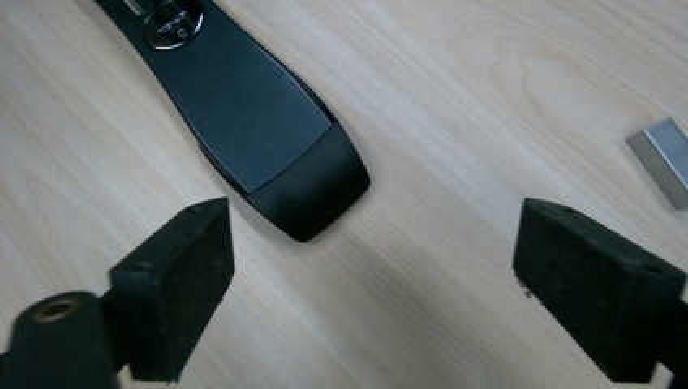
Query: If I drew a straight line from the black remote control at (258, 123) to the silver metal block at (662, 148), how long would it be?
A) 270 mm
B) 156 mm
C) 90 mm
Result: B) 156 mm
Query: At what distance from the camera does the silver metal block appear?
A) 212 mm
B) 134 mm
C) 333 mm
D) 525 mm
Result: B) 134 mm
